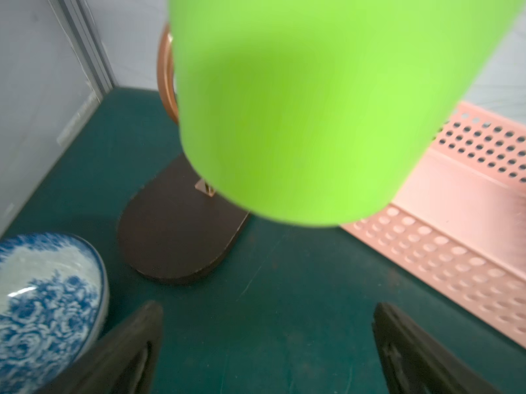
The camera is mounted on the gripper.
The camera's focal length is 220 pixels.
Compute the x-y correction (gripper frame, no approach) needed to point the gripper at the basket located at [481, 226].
It's 273mm right and 77mm down.
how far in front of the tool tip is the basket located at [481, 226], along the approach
About 171mm along the axis.
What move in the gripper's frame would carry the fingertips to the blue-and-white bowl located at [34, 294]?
Shift 195mm left, 66mm down and 65mm forward.
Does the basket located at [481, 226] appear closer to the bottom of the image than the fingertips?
No.
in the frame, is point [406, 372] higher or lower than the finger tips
Point [406, 372] is lower in the frame.
